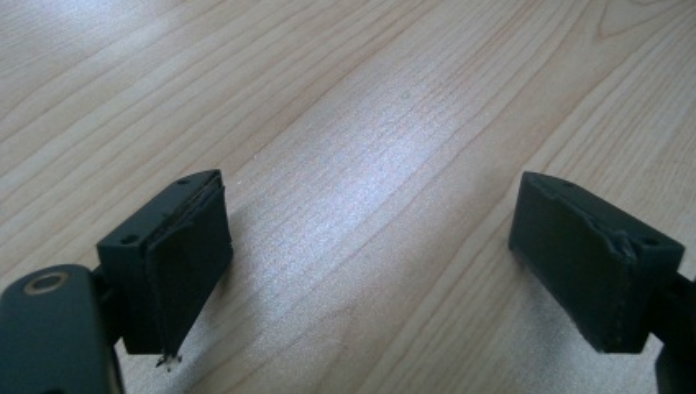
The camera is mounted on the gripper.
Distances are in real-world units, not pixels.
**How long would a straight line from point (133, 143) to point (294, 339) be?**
It's about 81 millimetres.

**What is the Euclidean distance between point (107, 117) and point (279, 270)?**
Roughly 80 millimetres in a straight line.

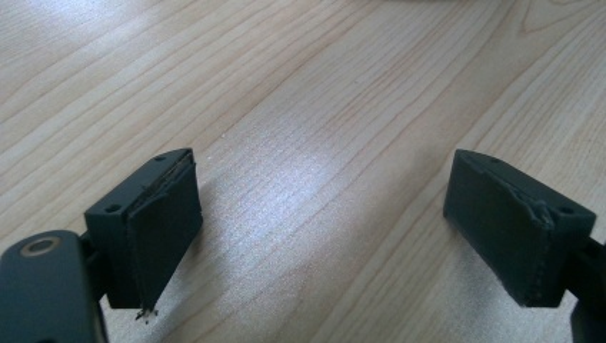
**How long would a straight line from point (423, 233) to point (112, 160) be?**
It's about 110 millimetres.

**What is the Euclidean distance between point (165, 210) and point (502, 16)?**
Roughly 162 millimetres in a straight line.

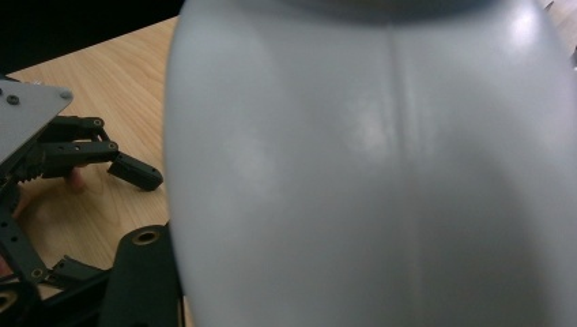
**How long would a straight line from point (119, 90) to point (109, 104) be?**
It's about 25 millimetres.

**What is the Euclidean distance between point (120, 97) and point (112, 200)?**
Roughly 146 millimetres in a straight line.

